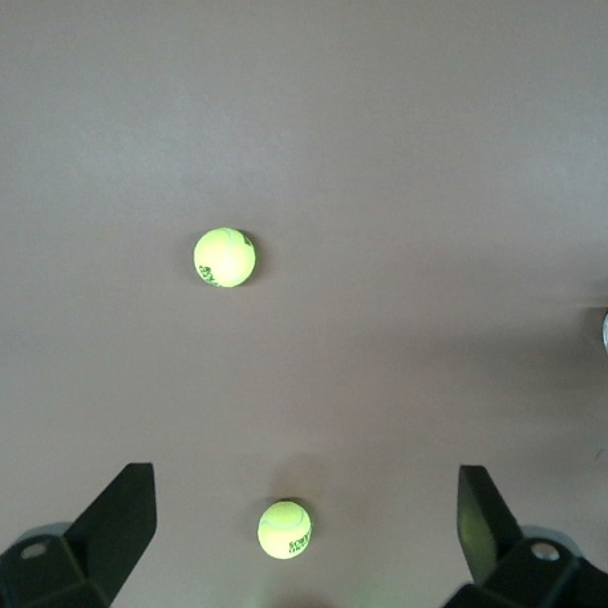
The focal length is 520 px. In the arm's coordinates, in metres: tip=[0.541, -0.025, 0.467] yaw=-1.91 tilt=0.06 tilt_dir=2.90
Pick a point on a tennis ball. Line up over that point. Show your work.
Tennis ball: at (223, 254)
Spot straight below the gripper: (328, 293)
Offset right in the image ≈ -0.113 m
Offset up in the image ≈ 0.055 m
Image right, in the arm's axes = (cos(yaw), sin(yaw)) = (cos(-1.91), sin(-1.91)) = (-0.333, -0.943)
Image up, in the arm's axes = (-sin(yaw), cos(yaw)) = (0.943, -0.333)
Move = offset right × image right + offset up × image up = -0.113 × (-0.333, -0.943) + 0.055 × (0.943, -0.333) = (0.089, 0.088) m
Target = tip + move = (0.541, -0.025) + (0.089, 0.088) = (0.630, 0.063) m
Length of the move = √(0.089² + 0.088²) = 0.125 m
Already lined up (within 0.02 m)? 0.125 ≥ 0.02, so no
